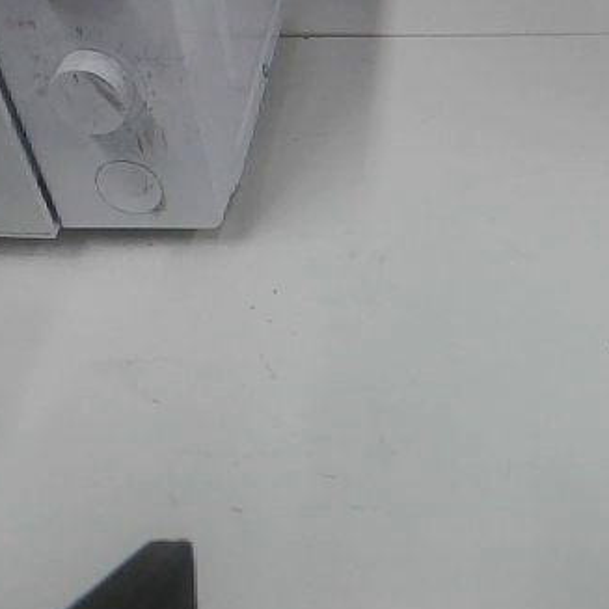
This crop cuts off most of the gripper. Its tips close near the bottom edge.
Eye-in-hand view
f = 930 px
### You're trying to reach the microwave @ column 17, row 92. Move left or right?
Easy: left.

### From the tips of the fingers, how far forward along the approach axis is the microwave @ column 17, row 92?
The microwave @ column 17, row 92 is 39.2 centimeters ahead.

